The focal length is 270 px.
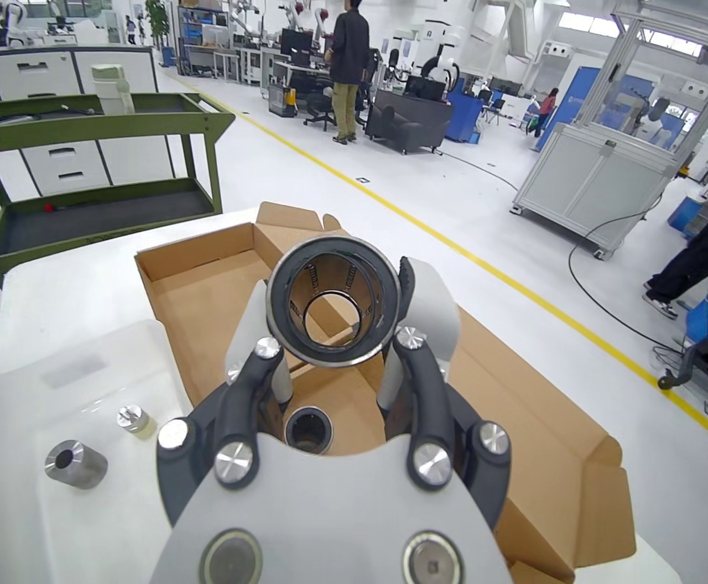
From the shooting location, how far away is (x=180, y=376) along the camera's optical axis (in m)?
0.28

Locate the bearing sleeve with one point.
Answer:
[332,278]

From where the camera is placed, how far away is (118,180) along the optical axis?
157.6 cm

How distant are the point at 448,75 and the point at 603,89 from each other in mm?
1818

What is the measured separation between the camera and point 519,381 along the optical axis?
0.43 m

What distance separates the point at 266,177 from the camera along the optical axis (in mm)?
2228

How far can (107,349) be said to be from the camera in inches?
11.70

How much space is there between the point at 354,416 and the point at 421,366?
12.52 inches

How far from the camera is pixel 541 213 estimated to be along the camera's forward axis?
7.786 ft

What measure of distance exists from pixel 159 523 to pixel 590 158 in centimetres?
300.6

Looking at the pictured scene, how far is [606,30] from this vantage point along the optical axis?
14.322 ft

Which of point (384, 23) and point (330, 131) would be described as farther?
point (384, 23)

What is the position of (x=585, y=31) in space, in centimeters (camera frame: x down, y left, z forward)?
(-505.8, -484.4, 461.3)

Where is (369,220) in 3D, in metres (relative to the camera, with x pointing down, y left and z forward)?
(-0.443, -0.164, 1.939)

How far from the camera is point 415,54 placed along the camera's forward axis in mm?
3259

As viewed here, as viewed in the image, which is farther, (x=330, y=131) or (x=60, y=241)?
(x=330, y=131)

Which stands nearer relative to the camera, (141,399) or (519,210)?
(141,399)

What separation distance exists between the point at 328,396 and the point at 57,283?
523 millimetres
